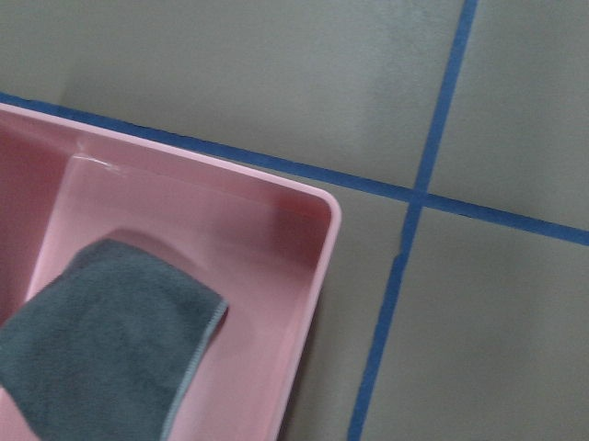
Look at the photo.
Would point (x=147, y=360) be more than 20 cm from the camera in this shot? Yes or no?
yes
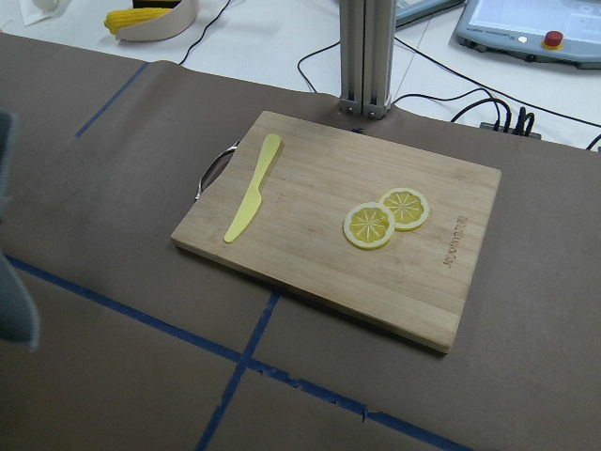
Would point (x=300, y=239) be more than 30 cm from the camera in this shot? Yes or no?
yes
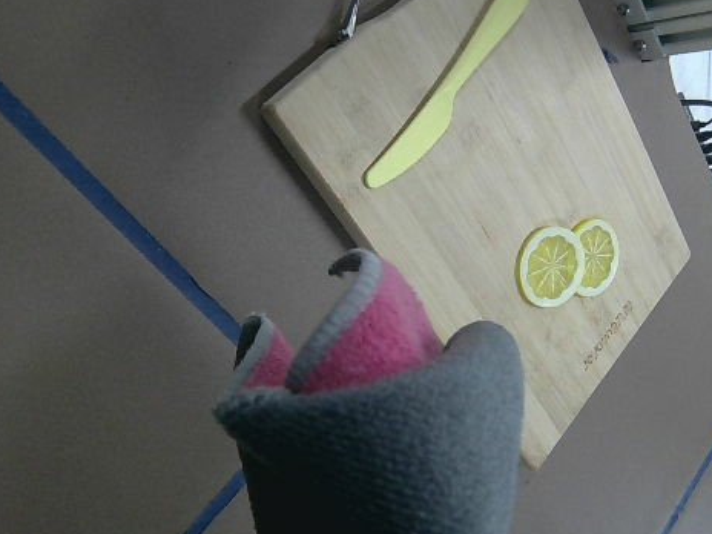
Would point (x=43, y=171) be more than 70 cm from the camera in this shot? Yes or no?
no
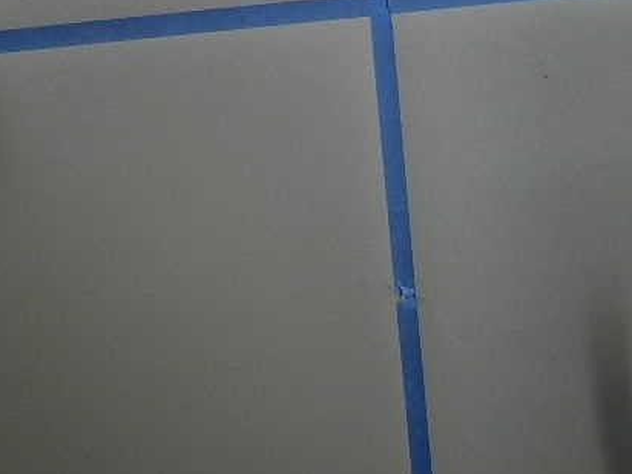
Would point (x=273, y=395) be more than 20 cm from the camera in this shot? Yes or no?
yes
